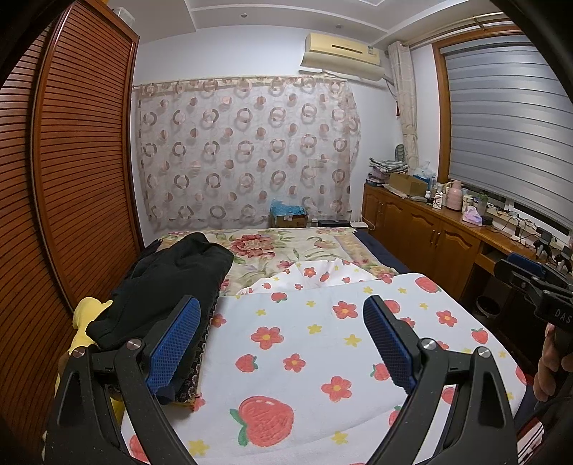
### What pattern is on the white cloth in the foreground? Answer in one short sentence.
It is printed with red strawberries and with red and yellow flowers.

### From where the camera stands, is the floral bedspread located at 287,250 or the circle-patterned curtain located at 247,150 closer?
floral bedspread

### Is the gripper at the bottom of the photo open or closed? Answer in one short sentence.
The gripper is open, with its two fingers spread apart.

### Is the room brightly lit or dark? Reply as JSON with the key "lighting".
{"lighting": "bright"}

